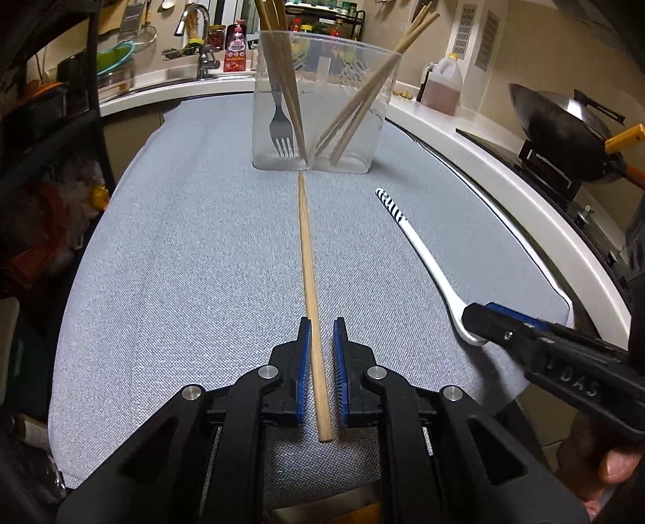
Of the spot at pixel x=245, y=138 and the spot at pixel x=327, y=139, which sits deeper in the scene?
the spot at pixel x=245, y=138

Given 20 cm, is the spot at pixel x=220, y=165 nearer the camera than that?
no

How much distance separates the camera from the spot at pixel x=483, y=441?
4.5 cm

What is the distance between the camera and the spot at pixel x=258, y=324?
13.2 cm

How far does the camera sit from the spot at pixel x=136, y=248?
15.0 cm

What distance is the spot at pixel x=127, y=226 from the camera at?
16.4 cm

